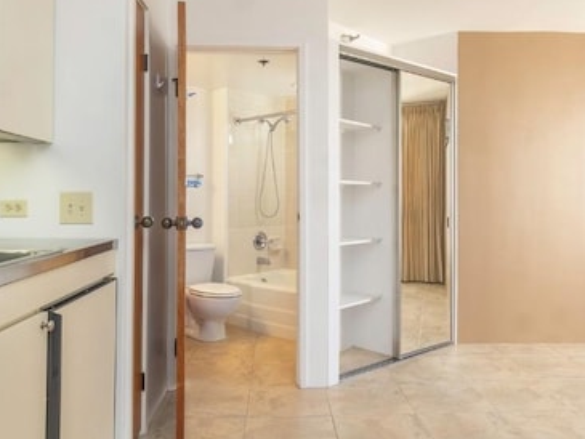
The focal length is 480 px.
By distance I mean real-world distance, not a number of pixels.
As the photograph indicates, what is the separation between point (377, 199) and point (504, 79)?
142 centimetres

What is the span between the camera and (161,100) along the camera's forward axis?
8.49 ft

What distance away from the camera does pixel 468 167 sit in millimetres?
3597

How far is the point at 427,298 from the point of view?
352 centimetres

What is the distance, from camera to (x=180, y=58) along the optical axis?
83.8 inches

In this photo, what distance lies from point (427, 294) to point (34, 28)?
2.90 m

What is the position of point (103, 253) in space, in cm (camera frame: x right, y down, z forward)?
(-70, 12, 180)

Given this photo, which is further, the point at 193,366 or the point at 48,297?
the point at 193,366

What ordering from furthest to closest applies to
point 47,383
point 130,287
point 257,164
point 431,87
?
point 257,164
point 431,87
point 130,287
point 47,383

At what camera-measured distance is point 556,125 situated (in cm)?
358

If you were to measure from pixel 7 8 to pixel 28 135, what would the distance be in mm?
423

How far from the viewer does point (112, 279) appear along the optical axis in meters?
1.89

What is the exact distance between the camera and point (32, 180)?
1900 mm

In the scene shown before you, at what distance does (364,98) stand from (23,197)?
2.19 m

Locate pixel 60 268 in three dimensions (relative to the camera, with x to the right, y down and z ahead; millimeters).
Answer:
(-688, 142, 1455)

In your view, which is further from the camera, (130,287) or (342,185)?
(342,185)

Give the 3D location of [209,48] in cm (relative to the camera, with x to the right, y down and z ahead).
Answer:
(-49, -101, 279)

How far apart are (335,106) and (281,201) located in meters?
2.21

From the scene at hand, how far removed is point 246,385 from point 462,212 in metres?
2.00

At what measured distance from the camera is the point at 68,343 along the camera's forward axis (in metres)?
1.49

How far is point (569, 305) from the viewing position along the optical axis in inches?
144

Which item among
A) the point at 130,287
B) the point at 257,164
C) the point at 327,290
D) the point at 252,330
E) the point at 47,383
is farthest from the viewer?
the point at 257,164

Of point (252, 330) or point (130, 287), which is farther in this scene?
point (252, 330)
